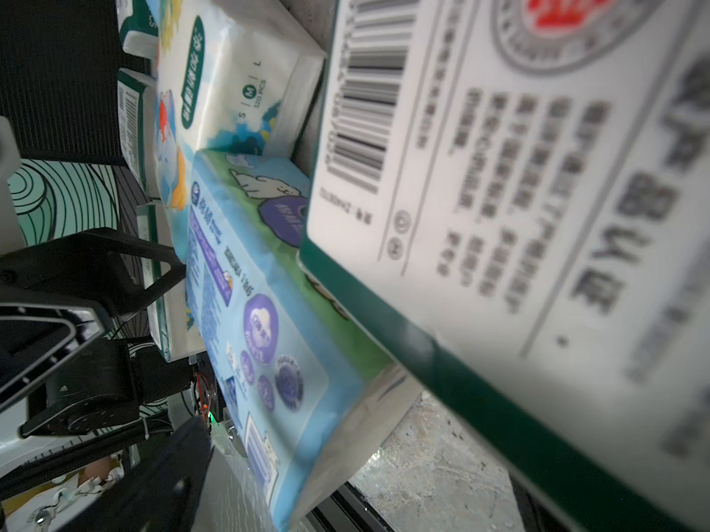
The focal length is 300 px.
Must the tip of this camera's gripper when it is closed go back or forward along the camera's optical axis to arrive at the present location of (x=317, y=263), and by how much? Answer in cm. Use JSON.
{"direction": "back", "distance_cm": 1.9}

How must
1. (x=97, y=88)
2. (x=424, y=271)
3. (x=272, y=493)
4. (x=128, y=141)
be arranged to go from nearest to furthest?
(x=424, y=271)
(x=272, y=493)
(x=128, y=141)
(x=97, y=88)

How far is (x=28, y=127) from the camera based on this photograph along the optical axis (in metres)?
0.371

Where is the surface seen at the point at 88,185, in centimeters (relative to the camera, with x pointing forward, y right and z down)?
(51.7, -47.0, -13.3)

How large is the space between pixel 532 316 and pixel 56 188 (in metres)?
0.705

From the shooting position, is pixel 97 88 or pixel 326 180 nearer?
pixel 326 180

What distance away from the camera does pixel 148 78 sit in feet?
0.840

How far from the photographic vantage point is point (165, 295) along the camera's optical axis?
0.266 meters

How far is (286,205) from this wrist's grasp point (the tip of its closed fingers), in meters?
0.085

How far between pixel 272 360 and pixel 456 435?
0.257ft

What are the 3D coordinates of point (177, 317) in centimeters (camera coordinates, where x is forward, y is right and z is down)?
(27.8, -16.6, 4.5)

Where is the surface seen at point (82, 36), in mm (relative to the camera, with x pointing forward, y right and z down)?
(374, -350, -274)

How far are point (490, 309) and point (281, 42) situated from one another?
13.8 cm

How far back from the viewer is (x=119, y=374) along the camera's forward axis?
1.087 feet

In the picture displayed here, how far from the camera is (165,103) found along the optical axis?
6.99 inches

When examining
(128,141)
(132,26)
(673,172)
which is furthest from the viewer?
(128,141)

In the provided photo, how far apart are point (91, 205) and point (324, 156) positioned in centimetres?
65.6

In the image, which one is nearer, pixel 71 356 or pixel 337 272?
pixel 337 272

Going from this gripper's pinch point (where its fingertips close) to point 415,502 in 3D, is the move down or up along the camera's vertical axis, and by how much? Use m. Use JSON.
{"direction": "down", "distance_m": 0.052}

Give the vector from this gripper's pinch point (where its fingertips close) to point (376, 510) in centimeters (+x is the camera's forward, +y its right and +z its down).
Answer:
(6.3, 1.2, 7.0)

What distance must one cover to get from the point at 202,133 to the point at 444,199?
137 mm

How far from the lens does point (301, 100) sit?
148 mm

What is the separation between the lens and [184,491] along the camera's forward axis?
8.4 centimetres

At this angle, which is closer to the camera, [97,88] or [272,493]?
[272,493]

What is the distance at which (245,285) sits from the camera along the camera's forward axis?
10.9 centimetres

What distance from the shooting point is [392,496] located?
0.149m

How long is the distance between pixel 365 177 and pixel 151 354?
0.411m
